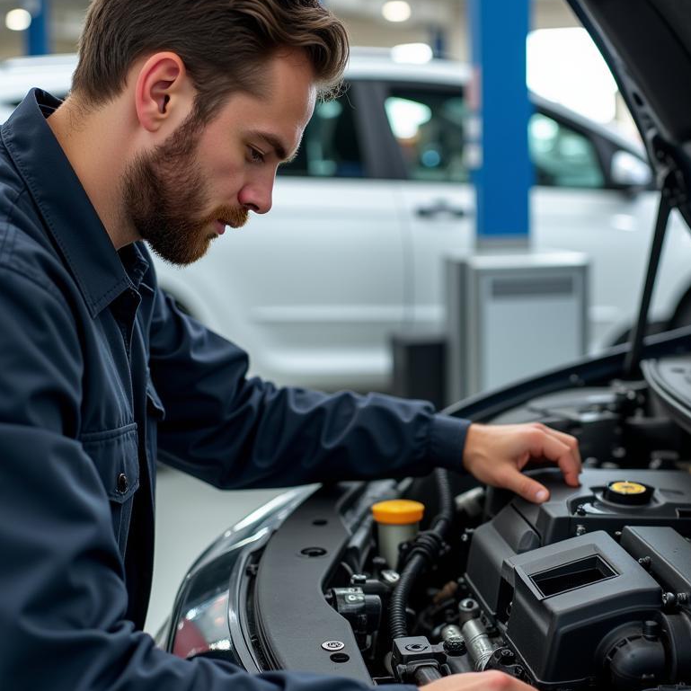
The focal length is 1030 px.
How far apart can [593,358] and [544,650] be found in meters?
1.23

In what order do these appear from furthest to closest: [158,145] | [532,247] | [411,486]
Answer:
[532,247]
[411,486]
[158,145]

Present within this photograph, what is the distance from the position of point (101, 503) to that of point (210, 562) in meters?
0.66

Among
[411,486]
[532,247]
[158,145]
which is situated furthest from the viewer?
[532,247]

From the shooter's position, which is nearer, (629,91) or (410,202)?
(629,91)

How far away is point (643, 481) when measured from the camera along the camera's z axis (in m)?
1.65

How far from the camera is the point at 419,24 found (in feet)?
60.4

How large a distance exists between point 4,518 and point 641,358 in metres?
1.66

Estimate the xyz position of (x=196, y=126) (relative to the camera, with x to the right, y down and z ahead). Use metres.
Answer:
(-0.18, -0.27, 1.28)

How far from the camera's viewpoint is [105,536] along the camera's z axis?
1.06m

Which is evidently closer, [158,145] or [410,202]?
[158,145]

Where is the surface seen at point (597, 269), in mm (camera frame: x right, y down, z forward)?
(1224, -371, 4991)

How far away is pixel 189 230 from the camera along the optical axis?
1.38 meters

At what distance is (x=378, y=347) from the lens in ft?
15.8

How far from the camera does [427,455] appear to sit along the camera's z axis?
71.5 inches

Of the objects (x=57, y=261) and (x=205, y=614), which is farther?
(x=205, y=614)

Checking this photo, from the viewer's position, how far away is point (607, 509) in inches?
60.6

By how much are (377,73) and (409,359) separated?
1.41 meters

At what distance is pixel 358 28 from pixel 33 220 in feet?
61.3

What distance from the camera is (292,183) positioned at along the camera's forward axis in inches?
187

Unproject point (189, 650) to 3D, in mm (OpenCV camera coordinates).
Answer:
(-218, 424, 1428)

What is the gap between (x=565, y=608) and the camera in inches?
48.4

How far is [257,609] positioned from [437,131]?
13.1 ft
